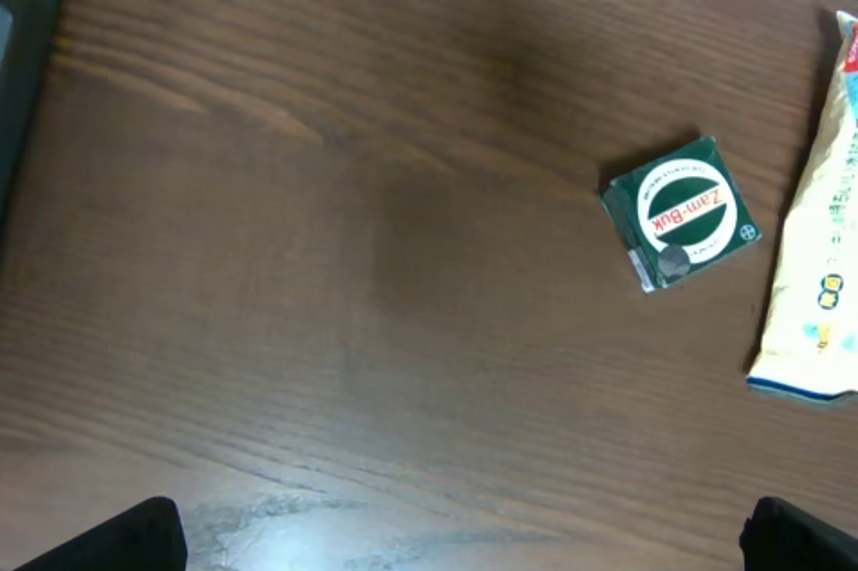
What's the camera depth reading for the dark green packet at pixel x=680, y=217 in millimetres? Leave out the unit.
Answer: 302
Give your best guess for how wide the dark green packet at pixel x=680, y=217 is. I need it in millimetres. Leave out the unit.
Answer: 64
